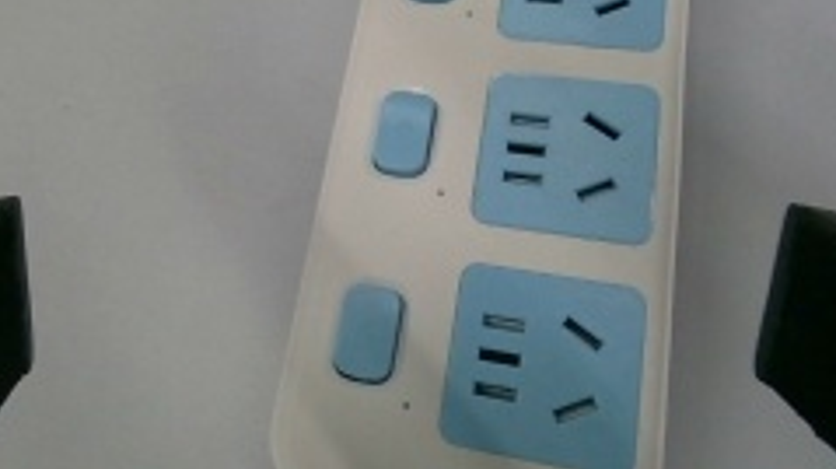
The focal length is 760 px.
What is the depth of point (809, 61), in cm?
18.0
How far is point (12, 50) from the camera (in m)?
0.23
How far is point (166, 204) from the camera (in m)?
0.20
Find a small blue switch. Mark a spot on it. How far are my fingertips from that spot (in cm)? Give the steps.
Where the fingertips would meet: at (373, 208), depth ≈ 11.2 cm
Small blue switch: at (404, 131), depth ≈ 16.0 cm
Forward = object depth - fingertip depth = 16.0 - 11.2 = 4.8 cm
Right of the fingertips ≈ 1.0 cm
Down from the fingertips ≈ -1.3 cm
Distance = sqrt(forward^2 + right^2 + down^2) = sqrt(4.8^2 + 1.0^2 + (-1.3)^2) = 5.1 cm
